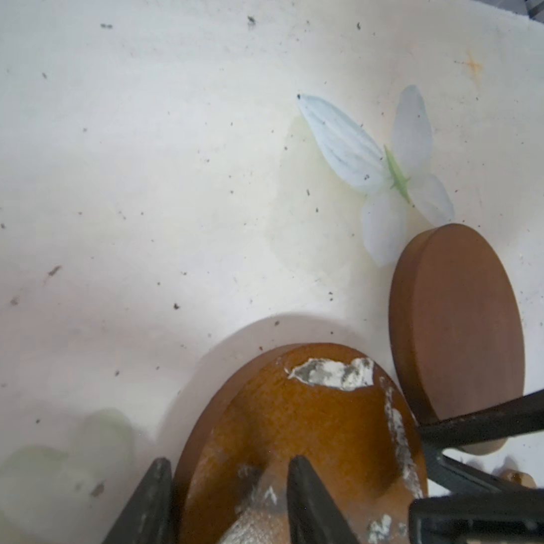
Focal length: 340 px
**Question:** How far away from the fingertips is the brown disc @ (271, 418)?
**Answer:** 22 millimeters

